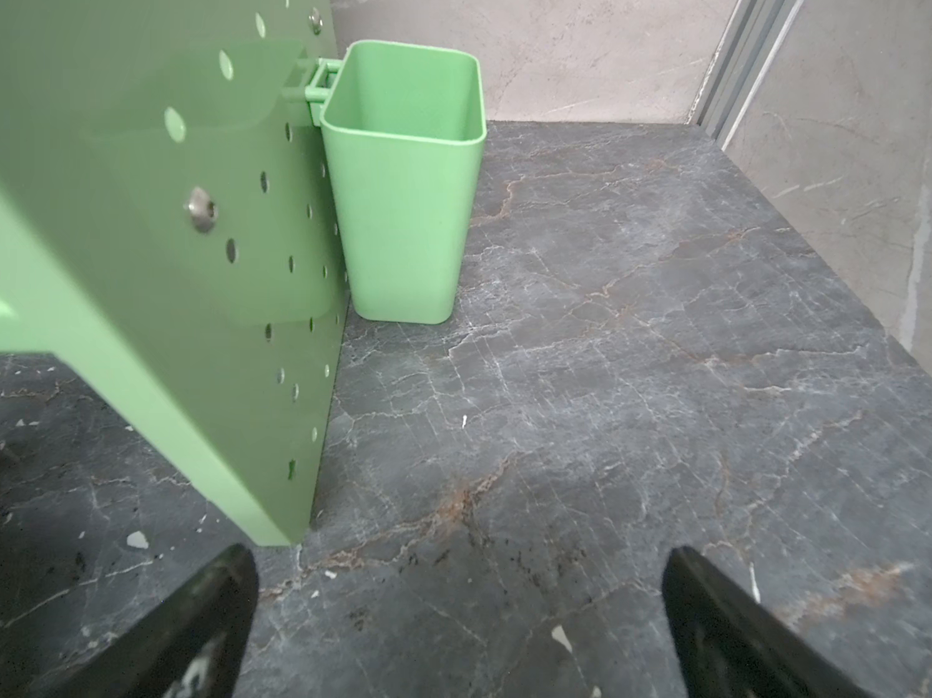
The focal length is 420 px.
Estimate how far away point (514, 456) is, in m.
0.190
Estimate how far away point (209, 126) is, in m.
0.099
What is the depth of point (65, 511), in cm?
16.4
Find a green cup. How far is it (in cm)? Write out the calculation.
Pixel: (408, 210)
Endpoints: (332, 189), (479, 173)
Size in pixels = √((479 - 332)² + (189 - 173)²) = 148 px
True size ≈ 6.2 cm
Distance = focal length × true size / size in pixels = 420 × 6.2 / 148 = 17.6 cm
